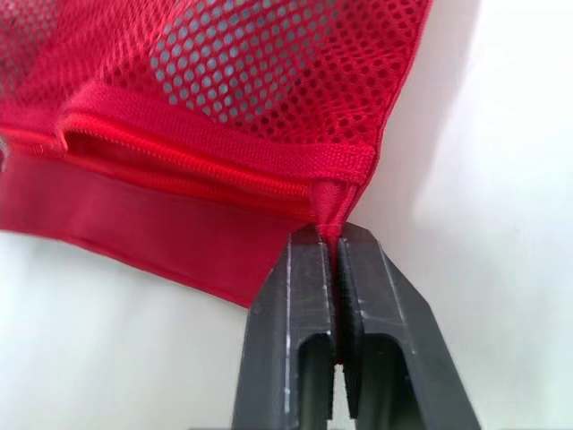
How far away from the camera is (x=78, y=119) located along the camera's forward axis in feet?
0.32

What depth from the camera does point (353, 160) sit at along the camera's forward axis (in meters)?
0.09

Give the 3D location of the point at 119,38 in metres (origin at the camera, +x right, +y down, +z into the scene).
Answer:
(-0.058, -0.062, 0.122)

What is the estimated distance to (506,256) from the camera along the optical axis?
9.6 centimetres

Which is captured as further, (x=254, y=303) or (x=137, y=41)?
(x=137, y=41)

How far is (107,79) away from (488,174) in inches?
4.70

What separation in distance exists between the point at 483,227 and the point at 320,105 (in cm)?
6.0

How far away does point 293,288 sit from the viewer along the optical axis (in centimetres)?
6.5

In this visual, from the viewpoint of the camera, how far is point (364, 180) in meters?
0.09

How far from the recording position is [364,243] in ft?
0.25

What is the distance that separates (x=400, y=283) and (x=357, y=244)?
0.042ft

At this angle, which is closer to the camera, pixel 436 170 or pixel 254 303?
pixel 254 303

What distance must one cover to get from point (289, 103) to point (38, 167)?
0.11 metres

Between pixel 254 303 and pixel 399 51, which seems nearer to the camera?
pixel 254 303

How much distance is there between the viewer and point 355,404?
0.07 m

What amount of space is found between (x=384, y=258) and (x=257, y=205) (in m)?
0.05

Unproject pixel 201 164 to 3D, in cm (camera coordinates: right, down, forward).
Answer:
(-2.4, -1.4, 10.1)

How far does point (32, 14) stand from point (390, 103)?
0.17 metres

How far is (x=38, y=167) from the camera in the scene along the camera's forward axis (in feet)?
0.46

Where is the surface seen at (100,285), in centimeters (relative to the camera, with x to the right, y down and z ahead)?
(-7.2, 2.8, 13.6)

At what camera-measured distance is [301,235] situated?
0.08m
